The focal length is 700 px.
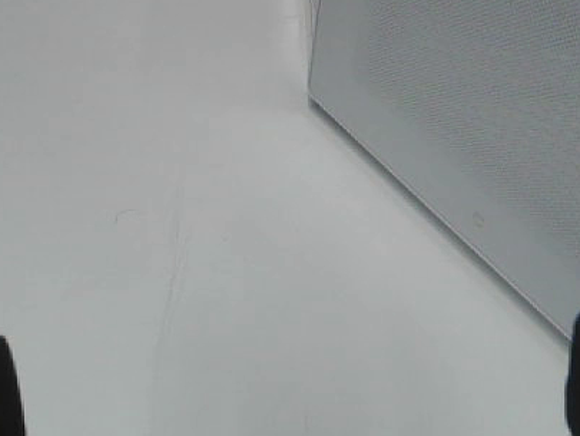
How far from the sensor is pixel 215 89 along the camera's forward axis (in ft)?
1.808

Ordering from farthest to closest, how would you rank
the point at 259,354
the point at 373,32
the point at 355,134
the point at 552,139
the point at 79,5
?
the point at 79,5 > the point at 355,134 > the point at 373,32 > the point at 259,354 > the point at 552,139

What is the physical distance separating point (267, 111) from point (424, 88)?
0.490 feet

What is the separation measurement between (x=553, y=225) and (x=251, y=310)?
0.585 feet

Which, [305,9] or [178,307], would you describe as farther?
[305,9]

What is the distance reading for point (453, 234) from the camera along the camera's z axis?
0.470m

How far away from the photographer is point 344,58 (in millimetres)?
482

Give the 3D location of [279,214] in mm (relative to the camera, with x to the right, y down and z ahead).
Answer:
(-7, -2, 471)

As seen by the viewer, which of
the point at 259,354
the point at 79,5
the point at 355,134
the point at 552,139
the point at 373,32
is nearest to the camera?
the point at 552,139

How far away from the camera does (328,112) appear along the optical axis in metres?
0.530

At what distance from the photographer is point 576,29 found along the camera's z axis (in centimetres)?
32.4

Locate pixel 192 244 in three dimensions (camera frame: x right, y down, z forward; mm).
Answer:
(-62, 17, 451)

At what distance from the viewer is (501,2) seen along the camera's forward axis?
13.85 inches

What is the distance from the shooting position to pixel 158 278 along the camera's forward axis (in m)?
0.433

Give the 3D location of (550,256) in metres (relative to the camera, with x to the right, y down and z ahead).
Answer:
(0.147, 0.021, 0.400)

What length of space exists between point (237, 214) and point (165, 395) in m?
0.133

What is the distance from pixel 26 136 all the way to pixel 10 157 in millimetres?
22

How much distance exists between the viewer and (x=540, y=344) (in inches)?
16.47

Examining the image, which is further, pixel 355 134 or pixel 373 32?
pixel 355 134

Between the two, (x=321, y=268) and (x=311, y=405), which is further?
(x=321, y=268)

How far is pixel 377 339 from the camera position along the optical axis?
1.359 feet

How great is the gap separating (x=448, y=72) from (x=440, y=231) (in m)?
0.115

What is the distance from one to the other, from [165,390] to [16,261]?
0.129 m
